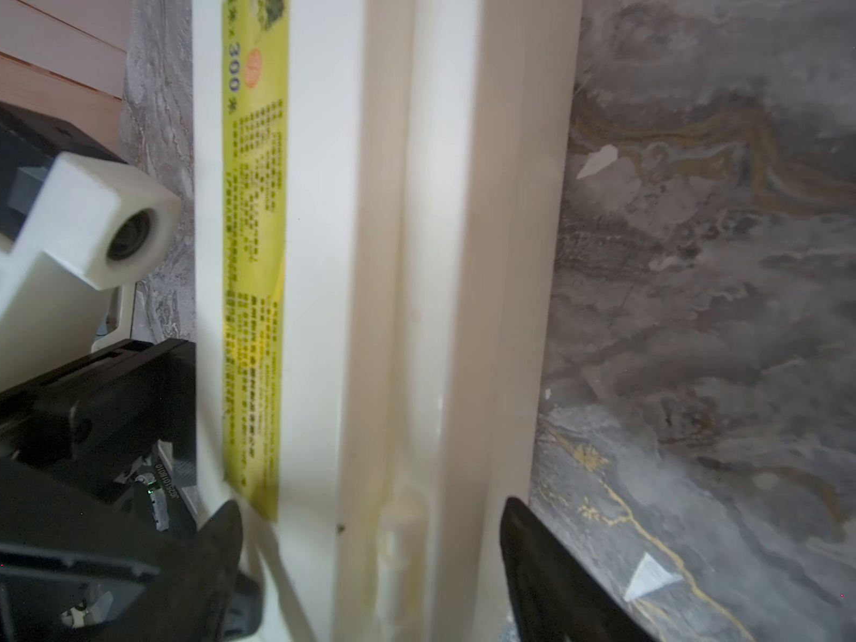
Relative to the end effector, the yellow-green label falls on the left.
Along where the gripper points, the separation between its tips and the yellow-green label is 2.1cm.
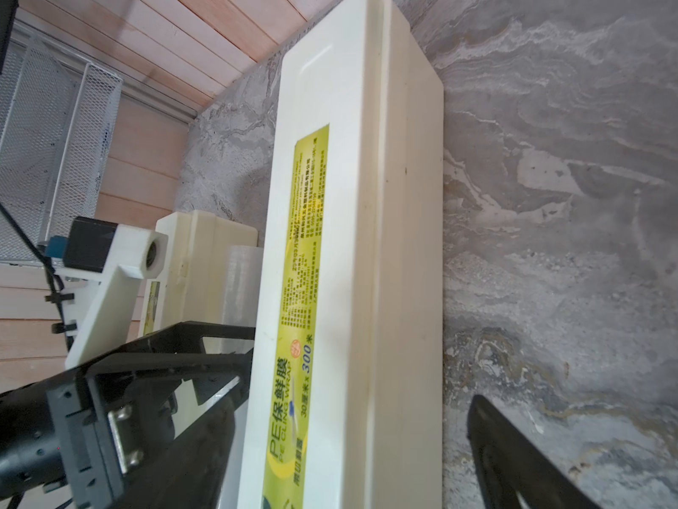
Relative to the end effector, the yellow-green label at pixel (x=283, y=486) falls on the left.
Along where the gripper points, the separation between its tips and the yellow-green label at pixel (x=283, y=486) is 0.9cm.
